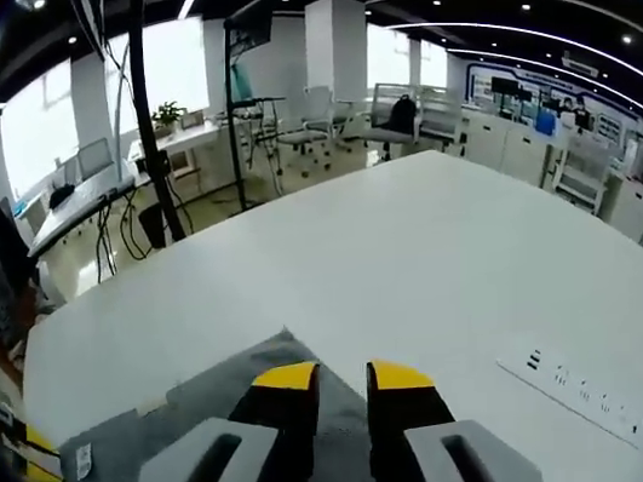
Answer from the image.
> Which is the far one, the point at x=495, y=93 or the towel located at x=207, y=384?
point at x=495, y=93
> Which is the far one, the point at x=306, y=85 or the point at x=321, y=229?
point at x=306, y=85
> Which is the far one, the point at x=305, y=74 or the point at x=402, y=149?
point at x=305, y=74
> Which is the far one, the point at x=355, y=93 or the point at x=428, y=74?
point at x=428, y=74
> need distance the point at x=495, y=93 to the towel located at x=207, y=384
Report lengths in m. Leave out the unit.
5.91
